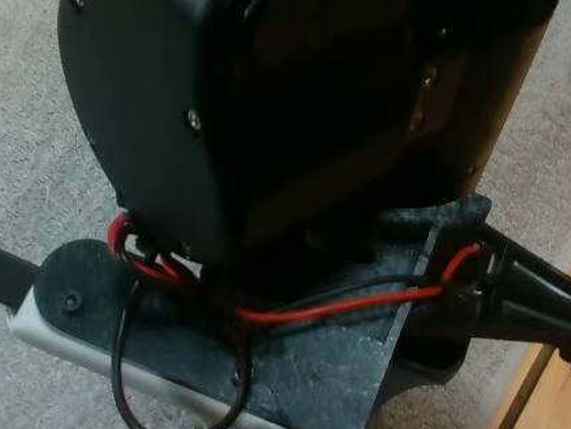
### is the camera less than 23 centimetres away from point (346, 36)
Yep

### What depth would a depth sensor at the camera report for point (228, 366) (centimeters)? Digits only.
19.0

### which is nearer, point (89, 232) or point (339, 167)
point (339, 167)

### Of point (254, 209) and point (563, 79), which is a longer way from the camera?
point (563, 79)

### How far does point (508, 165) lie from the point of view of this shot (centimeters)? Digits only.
44.2

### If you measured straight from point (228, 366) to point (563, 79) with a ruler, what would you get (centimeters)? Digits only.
34.2

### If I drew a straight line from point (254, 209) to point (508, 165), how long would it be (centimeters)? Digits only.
30.8

